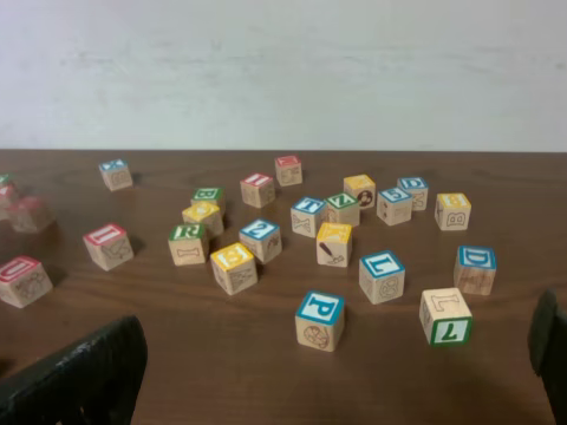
(1) What distance separates the block at column 319, row 318 from the camera? No need to be exact. Reply in plain English.
Solution: The block at column 319, row 318 is at a depth of 281 mm.
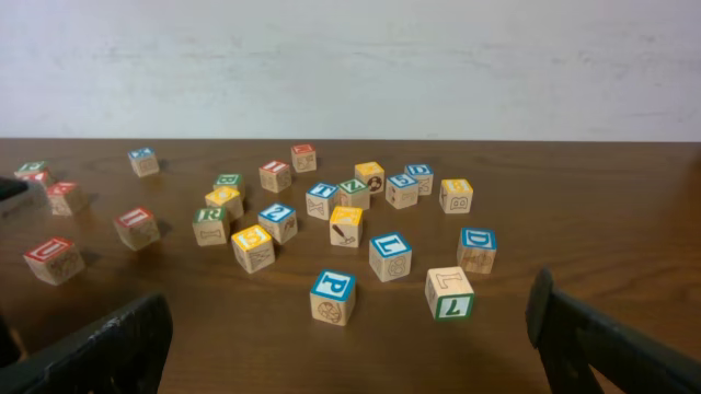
(2) What distance separates the block at column 332, row 296 from the camera? No need to be exact. Reply in plain English.
Solution: The block at column 332, row 296 is at a depth of 280 mm.
